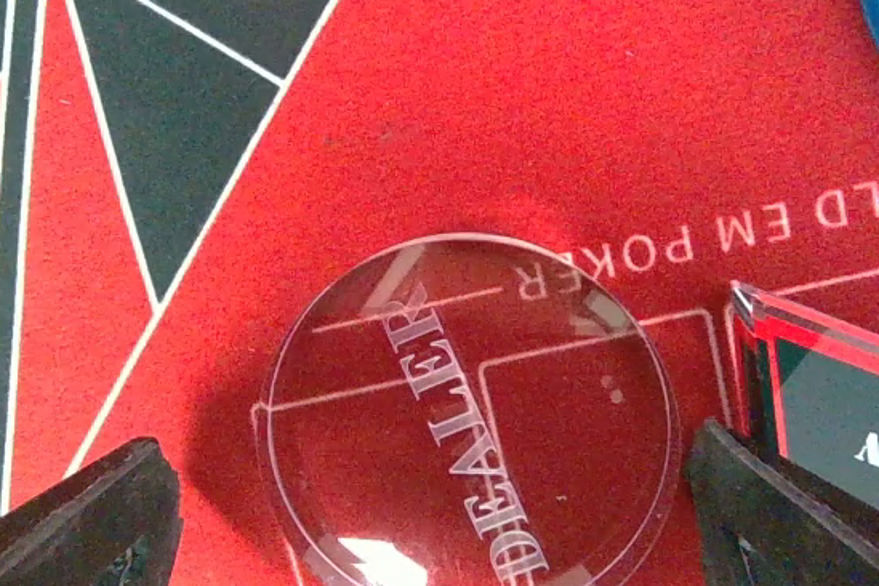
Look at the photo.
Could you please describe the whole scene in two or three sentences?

A clear round disc printed with the word DEALER lies on a red felt poker surface with white lines and dark triangular shapes. The dark gripper fingers are on either side of the disc. At the right edge is part of a clear-edged, angular object with a dark face and red trim, and a bit of something blue shows in the top right corner.

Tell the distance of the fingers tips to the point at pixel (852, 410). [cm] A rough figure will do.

6 cm

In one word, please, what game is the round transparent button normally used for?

Poker

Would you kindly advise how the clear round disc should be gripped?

Grip it gently by its opposite edges so its smooth, shiny surface doesn't get scratched or slip.

